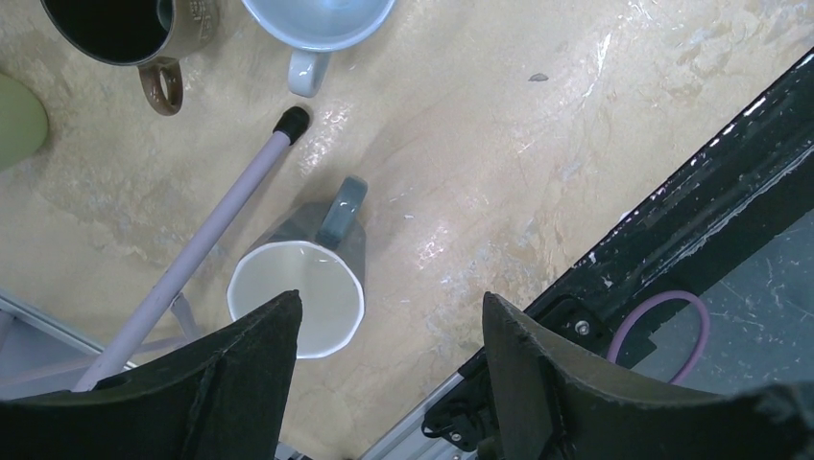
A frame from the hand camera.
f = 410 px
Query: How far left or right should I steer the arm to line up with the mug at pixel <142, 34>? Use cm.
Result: 16.8 left
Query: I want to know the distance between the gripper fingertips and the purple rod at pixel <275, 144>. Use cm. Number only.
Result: 18.8
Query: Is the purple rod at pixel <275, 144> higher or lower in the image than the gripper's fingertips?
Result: higher
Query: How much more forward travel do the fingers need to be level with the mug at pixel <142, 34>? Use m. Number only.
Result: 0.193
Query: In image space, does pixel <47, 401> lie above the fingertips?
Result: no
